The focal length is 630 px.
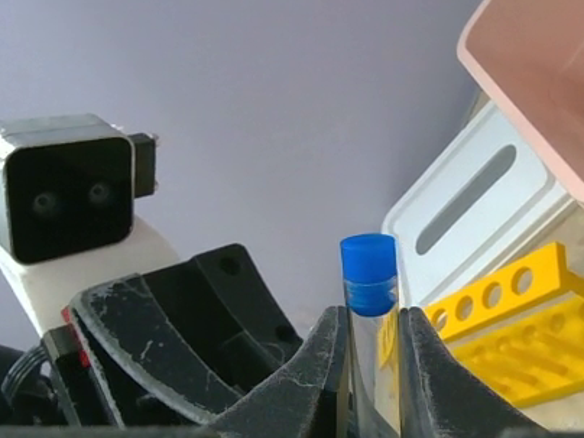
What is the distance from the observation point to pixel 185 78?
733 mm

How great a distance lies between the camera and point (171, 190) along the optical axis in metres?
0.74

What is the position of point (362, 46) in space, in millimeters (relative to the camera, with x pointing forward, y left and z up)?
(791, -89, 214)

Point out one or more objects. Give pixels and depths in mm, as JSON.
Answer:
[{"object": "vial", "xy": [367, 278], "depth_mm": 138}]

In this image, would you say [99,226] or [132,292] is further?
[99,226]

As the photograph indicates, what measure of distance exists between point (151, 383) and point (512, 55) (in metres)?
0.49

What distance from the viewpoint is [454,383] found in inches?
3.63

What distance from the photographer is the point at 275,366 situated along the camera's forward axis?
197 millimetres

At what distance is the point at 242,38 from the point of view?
0.75 m

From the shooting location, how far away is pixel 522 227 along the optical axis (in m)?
0.58

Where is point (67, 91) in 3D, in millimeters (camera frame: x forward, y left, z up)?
(699, 230, 131)

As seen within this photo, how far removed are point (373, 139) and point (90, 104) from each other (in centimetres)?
33.4

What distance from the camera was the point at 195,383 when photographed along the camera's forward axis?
18.3 cm

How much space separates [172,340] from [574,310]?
388 millimetres

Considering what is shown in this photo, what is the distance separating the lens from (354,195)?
0.81 m

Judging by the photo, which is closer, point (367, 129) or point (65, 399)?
point (65, 399)

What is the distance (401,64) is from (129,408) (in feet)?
2.28

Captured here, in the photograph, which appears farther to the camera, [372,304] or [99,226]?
[99,226]
